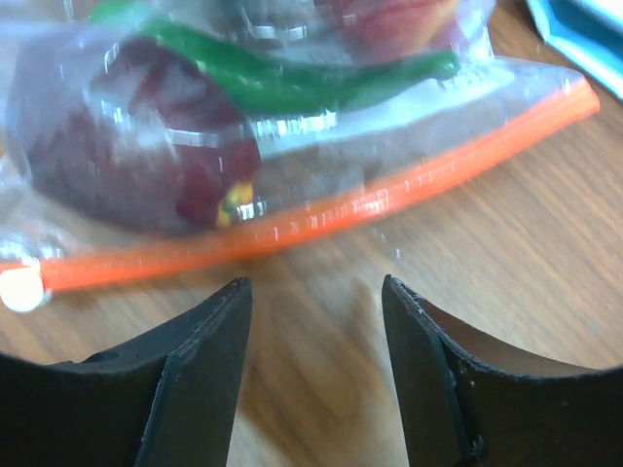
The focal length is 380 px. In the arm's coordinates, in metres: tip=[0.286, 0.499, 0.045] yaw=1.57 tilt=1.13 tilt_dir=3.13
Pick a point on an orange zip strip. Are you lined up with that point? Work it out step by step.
Orange zip strip: pixel (297, 226)
Going straight down, the gripper lands at: (315, 293)
Gap right in the picture: about -0.008 m
Gap up in the picture: about 0.027 m
Picture right, in the arm's axes = (cos(yaw), sin(yaw)) = (cos(1.57), sin(1.57)) = (0.001, 1.000)
Picture up, in the arm's axes = (-sin(yaw), cos(yaw)) = (-1.000, 0.001)
Move = gap right * picture right + gap up * picture up = -0.008 * (0.001, 1.000) + 0.027 * (-1.000, 0.001) = (-0.027, -0.008) m
New position = tip + move = (0.286, 0.499) + (-0.027, -0.008) = (0.259, 0.491) m
Distance to move = sqrt((-0.027)^2 + (-0.008)^2) = 0.028 m
Lined up (within 0.02 m)? 0.028 >= 0.02, so no
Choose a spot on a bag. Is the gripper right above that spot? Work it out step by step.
Bag: pixel (171, 148)
Going straight down, the gripper lands at: (315, 293)
Gap right in the picture: about -0.062 m
Gap up in the picture: about 0.059 m
Picture right, in the arm's axes = (cos(yaw), sin(yaw)) = (cos(1.57), sin(1.57)) = (0.001, 1.000)
Picture up, in the arm's axes = (-sin(yaw), cos(yaw)) = (-1.000, 0.001)
Move = gap right * picture right + gap up * picture up = -0.062 * (0.001, 1.000) + 0.059 * (-1.000, 0.001) = (-0.059, -0.062) m
New position = tip + move = (0.286, 0.499) + (-0.059, -0.062) = (0.227, 0.437) m
Distance to move = sqrt((-0.059)^2 + (-0.062)^2) = 0.086 m
Lined up (within 0.02 m)? 0.086 >= 0.02, so no
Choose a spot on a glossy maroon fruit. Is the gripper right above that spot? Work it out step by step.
Glossy maroon fruit: pixel (98, 101)
Going straight down, the gripper lands at: (315, 293)
Gap right in the picture: about -0.094 m
Gap up in the picture: about 0.079 m
Picture right, in the arm's axes = (cos(yaw), sin(yaw)) = (cos(1.57), sin(1.57)) = (0.001, 1.000)
Picture up, in the arm's axes = (-sin(yaw), cos(yaw)) = (-1.000, 0.001)
Move = gap right * picture right + gap up * picture up = -0.094 * (0.001, 1.000) + 0.079 * (-1.000, 0.001) = (-0.079, -0.094) m
New position = tip + move = (0.286, 0.499) + (-0.079, -0.094) = (0.207, 0.405) m
Distance to move = sqrt((-0.079)^2 + (-0.094)^2) = 0.123 m
Lined up (within 0.02 m)? 0.123 >= 0.02, so no
